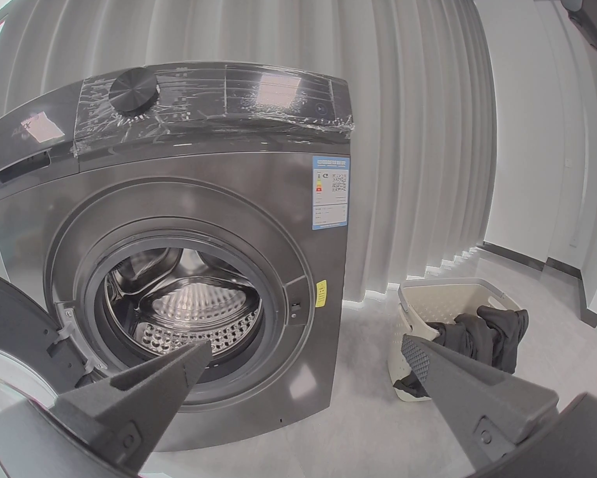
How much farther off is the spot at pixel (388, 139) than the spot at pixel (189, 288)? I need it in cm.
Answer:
by 30.2 centimetres
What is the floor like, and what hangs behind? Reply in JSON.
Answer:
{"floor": "light grey", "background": "grey curtains"}
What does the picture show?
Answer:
It shows an open washing machine beside a laundry basket of dark fabric, seen from between two gripper jaws.
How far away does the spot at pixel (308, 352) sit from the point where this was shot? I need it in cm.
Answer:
Depth: 38.9 centimetres.
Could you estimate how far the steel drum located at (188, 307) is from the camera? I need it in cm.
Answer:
About 55.2 centimetres from the camera.
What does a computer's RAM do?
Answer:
RAM temporarily holds the data and programs a computer is currently using.
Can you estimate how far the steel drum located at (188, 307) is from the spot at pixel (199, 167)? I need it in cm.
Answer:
Close to 49.1 centimetres.
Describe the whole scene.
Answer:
A dark grey front-loading washing machine stands with its door open, showing an empty metal drum. To its right, a pale laundry basket holding dark fabric sits on the floor in front of grey curtains. Two dark gripper jaws reach in from the bottom of the view.
